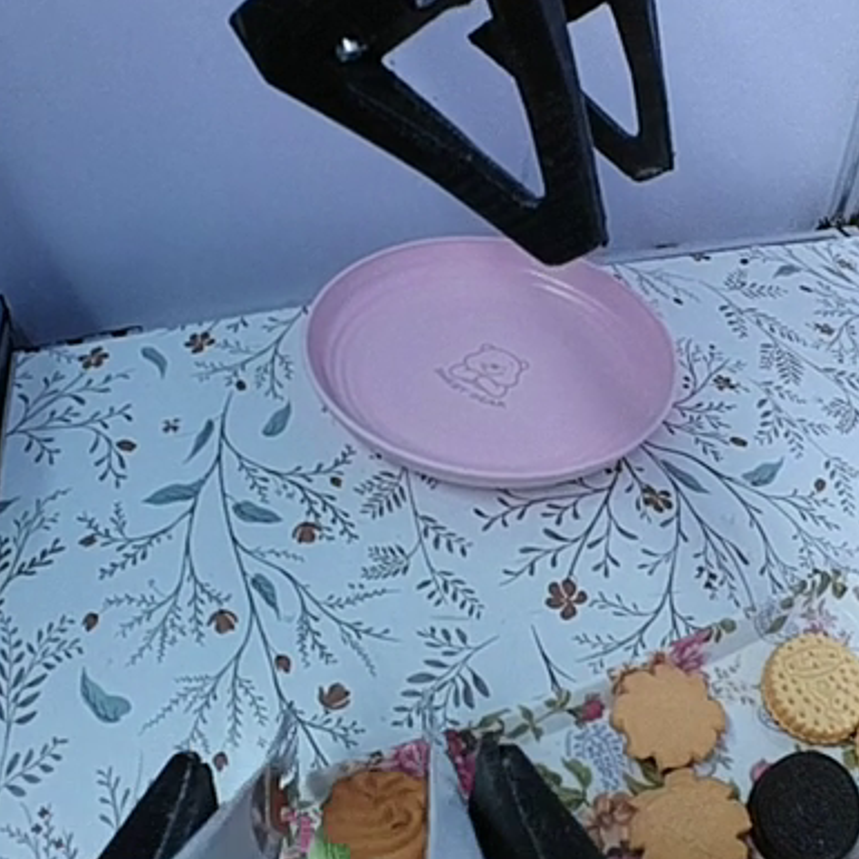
Q1. Would the hand remain short of the pink plate at (x=483, y=364) following a 20 cm forward move along its axis?
A1. yes

Q2. What's the sideways correction so the jaws line up with the tan flower-shaped cookie at (x=668, y=715)? Roughly is fine.
A2. right by 12 cm

Q3. How far ahead, along the approach direction, is the tan flower-shaped cookie at (x=668, y=715) from the gripper fingers? Roughly is fine.
A3. approximately 10 cm

Q4. How far should you strafe to line up with the pink plate at (x=483, y=364)? Roughly is fine.
A4. right by 8 cm

